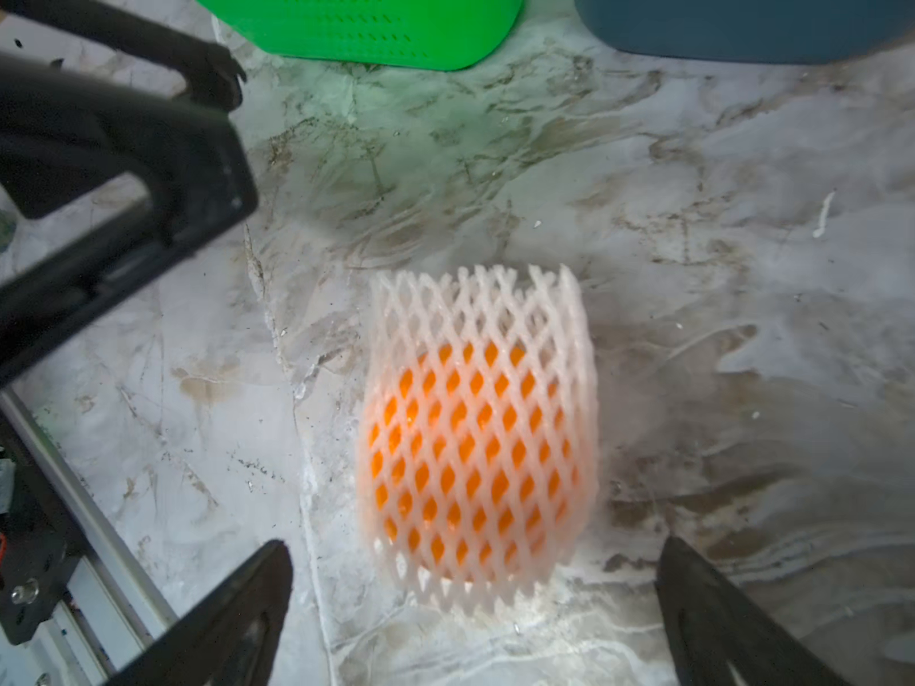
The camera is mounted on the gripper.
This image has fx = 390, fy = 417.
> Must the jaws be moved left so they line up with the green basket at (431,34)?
Yes.
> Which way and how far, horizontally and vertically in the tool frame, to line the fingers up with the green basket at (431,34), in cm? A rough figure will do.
Left by 2 cm, then up by 13 cm.
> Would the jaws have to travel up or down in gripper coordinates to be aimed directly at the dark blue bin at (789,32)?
Up.
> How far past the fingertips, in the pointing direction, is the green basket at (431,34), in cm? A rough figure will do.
About 16 cm.
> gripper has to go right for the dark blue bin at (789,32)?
Yes.
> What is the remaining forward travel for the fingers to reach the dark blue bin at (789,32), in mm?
About 119 mm.
